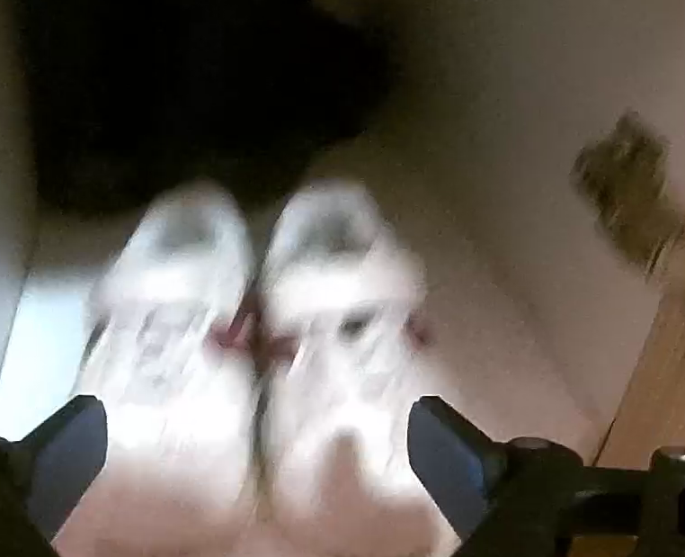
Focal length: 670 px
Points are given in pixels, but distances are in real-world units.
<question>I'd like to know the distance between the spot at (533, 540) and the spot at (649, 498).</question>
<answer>19 millimeters</answer>
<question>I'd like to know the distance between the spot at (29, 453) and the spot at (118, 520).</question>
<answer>165 millimeters</answer>
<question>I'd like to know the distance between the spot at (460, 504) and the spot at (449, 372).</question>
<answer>194 millimeters</answer>
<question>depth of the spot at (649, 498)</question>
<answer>78 millimeters</answer>
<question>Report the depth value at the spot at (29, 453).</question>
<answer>89 millimeters</answer>
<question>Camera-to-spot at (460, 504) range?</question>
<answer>104 millimeters</answer>
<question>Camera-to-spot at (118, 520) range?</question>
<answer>235 millimeters</answer>
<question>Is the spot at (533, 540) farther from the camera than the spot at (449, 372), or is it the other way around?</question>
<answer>the spot at (449, 372)</answer>
